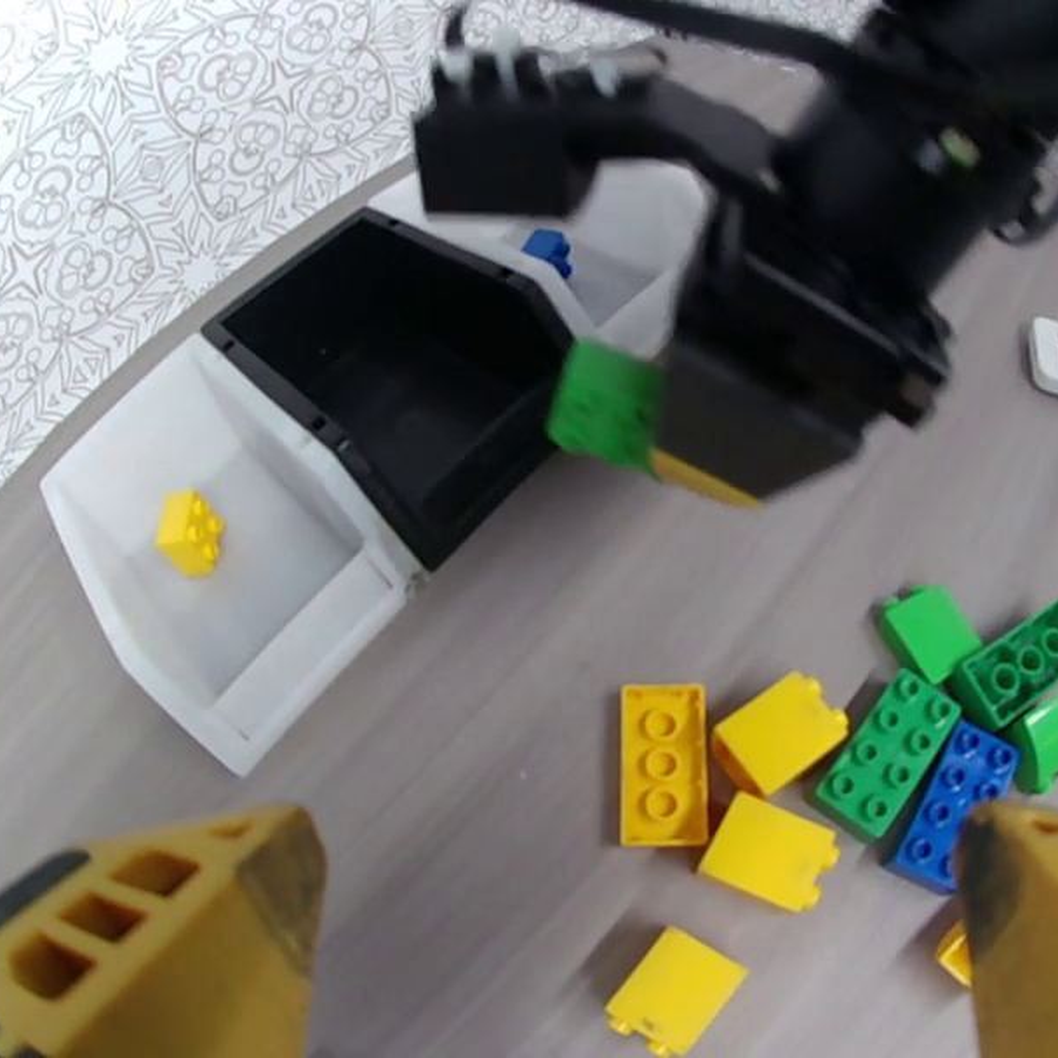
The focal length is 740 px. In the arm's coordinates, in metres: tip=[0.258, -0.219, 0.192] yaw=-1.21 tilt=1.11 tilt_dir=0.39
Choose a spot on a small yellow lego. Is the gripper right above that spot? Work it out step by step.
Small yellow lego: at (674, 994)
Where the gripper would land: (649, 929)
Offset right in the picture ≈ 0.008 m
Offset up in the picture ≈ -0.027 m
Picture right, in the arm's axes = (cos(yaw), sin(yaw)) = (cos(-1.21), sin(-1.21)) = (0.353, -0.936)
Picture up, in the arm's axes = (-sin(yaw), cos(yaw)) = (0.936, 0.353)
Move = offset right × picture right + offset up × picture up = 0.008 × (0.353, -0.936) + (-0.027) × (0.936, 0.353) = (-0.022, -0.017) m
Target = tip + move = (0.258, -0.219) + (-0.022, -0.017) = (0.236, -0.236) m
Length of the move = √((-0.022)² + (-0.017)²) = 0.028 m
Lined up (within 0.02 m)? 0.028 ≥ 0.02, so no
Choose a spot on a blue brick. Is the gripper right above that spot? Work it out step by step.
Blue brick: at (973, 773)
Where the gripper would land: (649, 929)
Offset right in the picture ≈ 0.126 m
Offset up in the picture ≈ 0.046 m
Picture right, in the arm's axes = (cos(yaw), sin(yaw)) = (cos(-1.21), sin(-1.21)) = (0.353, -0.936)
Picture up, in the arm's axes = (-sin(yaw), cos(yaw)) = (0.936, 0.353)
Move = offset right × picture right + offset up × picture up = 0.126 × (0.353, -0.936) + 0.046 × (0.936, 0.353) = (0.088, -0.102) m
Target = tip + move = (0.258, -0.219) + (0.088, -0.102) = (0.346, -0.321) m
Length of the move = √(0.088² + (-0.102)²) = 0.135 m
Lined up (within 0.02 m)? 0.135 ≥ 0.02, so no
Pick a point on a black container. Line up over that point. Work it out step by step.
Black container: at (408, 350)
Where the gripper would land: (649, 929)
Offset right in the picture ≈ -0.134 m
Offset up in the picture ≈ 0.301 m
Picture right, in the arm's axes = (cos(yaw), sin(yaw)) = (cos(-1.21), sin(-1.21)) = (0.353, -0.936)
Picture up, in the arm's axes = (-sin(yaw), cos(yaw)) = (0.936, 0.353)
Move = offset right × picture right + offset up × picture up = -0.134 × (0.353, -0.936) + 0.301 × (0.936, 0.353) = (0.234, 0.232) m
Target = tip + move = (0.258, -0.219) + (0.234, 0.232) = (0.492, 0.013) m
Length of the move = √(0.234² + 0.232²) = 0.330 m
Lined up to begin with (within 0.02 m)? 0.330 ≥ 0.02, so no
